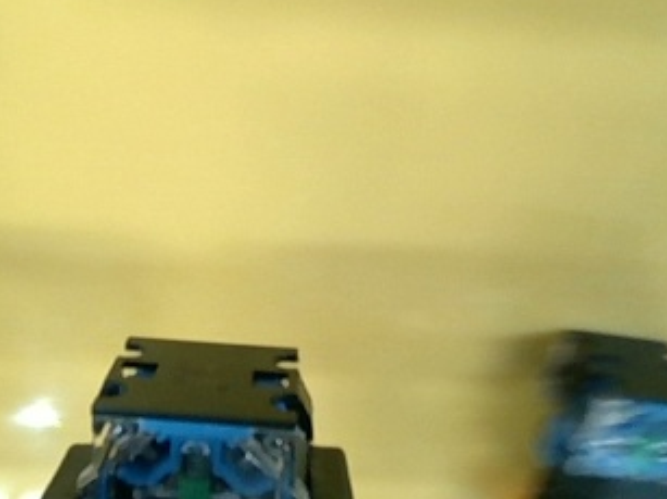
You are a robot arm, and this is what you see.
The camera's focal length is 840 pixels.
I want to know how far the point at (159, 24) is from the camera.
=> 0.180 meters
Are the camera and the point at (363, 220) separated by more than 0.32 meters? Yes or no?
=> no
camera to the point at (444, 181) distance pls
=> 0.208 meters
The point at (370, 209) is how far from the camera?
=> 0.210 meters
